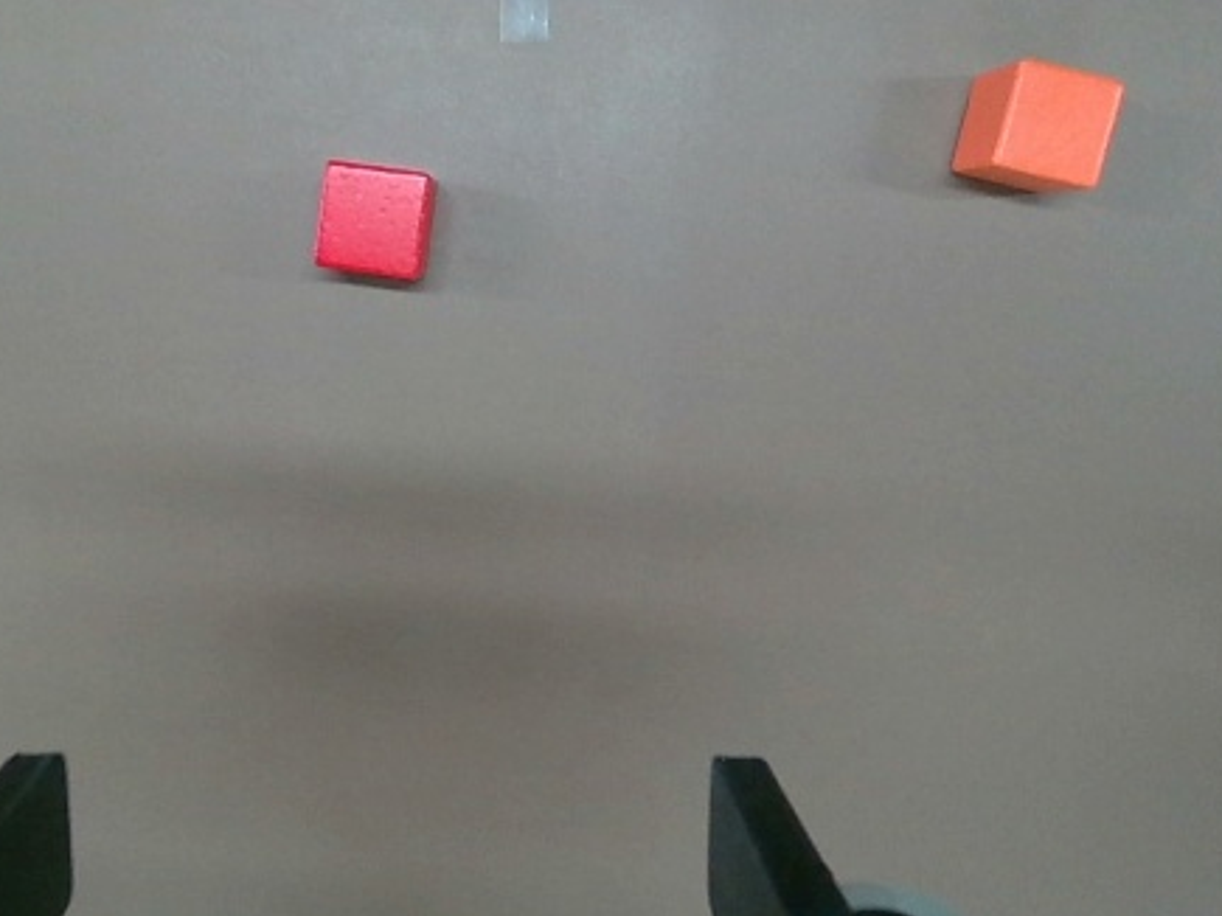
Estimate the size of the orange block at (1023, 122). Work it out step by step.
Physical size ~ 6.2 cm
Endpoints: (968, 109), (1107, 142)
Size in the image = sqrt((1107 - 968)**2 + (142 - 109)**2) = 143 px
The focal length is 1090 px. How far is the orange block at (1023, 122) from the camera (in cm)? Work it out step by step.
Depth = focal length * physical size / size in the image = 1090 * 6.2 / 143 = 47.3 cm
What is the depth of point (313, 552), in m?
0.572
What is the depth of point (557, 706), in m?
0.578
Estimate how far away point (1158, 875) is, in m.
0.581
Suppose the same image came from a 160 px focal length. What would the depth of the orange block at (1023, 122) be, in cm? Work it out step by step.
Depth = focal length * physical size / size in the image = 160 * 6.2 / 143 = 6.9 cm
